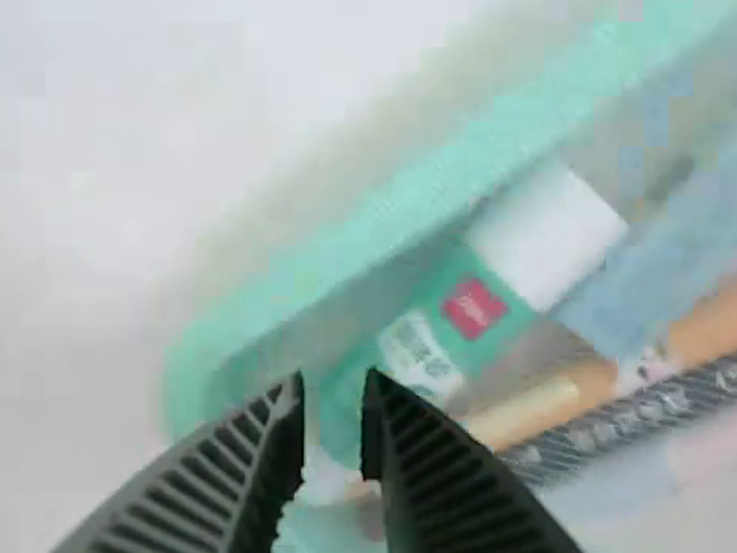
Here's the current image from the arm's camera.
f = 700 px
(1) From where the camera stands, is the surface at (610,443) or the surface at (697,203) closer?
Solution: The surface at (697,203).
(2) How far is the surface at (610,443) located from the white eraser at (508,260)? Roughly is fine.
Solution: About 6 centimeters.
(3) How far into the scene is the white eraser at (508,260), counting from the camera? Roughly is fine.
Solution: About 14 centimeters.
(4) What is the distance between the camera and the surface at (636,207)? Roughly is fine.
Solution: About 14 centimeters.
